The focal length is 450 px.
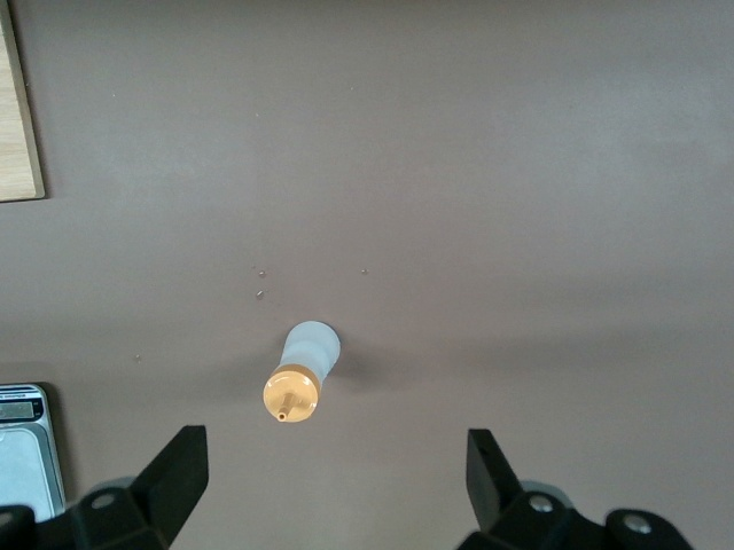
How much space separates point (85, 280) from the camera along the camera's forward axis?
1.888ft

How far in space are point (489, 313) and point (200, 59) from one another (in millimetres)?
474

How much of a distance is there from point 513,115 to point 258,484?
59.1 cm

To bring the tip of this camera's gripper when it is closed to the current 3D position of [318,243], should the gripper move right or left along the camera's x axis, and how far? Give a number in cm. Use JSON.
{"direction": "left", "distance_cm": 5.4}

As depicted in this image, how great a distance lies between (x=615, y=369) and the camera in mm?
578

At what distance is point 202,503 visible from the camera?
62.3 cm

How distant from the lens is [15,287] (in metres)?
0.579

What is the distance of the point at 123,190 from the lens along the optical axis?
0.556 meters

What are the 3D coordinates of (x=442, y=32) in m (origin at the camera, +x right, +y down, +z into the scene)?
(0.085, -0.287, 0.518)

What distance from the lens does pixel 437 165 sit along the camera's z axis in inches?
21.35

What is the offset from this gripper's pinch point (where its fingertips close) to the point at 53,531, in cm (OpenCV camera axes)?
(-6.3, 0.0, -6.1)

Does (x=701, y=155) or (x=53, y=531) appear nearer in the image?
(x=53, y=531)

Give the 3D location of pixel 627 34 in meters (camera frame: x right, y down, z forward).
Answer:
(0.302, -0.284, 0.514)

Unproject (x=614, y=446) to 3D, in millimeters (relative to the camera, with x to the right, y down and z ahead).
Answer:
(331, 230, 595)

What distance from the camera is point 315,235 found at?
1.834ft

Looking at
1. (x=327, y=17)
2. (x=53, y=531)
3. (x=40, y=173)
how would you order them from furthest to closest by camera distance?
(x=40, y=173)
(x=327, y=17)
(x=53, y=531)

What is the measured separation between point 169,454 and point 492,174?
1.628 feet

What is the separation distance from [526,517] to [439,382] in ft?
1.632

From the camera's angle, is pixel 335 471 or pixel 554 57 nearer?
pixel 554 57

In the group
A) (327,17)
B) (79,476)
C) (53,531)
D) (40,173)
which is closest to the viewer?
(53,531)

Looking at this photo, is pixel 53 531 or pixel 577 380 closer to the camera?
pixel 53 531

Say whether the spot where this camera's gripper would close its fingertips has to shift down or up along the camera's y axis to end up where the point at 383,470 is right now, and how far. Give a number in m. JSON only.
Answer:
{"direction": "down", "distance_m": 0.207}

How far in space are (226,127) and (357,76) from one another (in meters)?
0.171

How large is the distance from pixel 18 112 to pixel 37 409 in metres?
0.378

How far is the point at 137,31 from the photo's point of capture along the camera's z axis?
20.66 inches

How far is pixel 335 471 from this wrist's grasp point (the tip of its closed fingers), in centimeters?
49.5

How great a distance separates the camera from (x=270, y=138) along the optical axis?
541mm
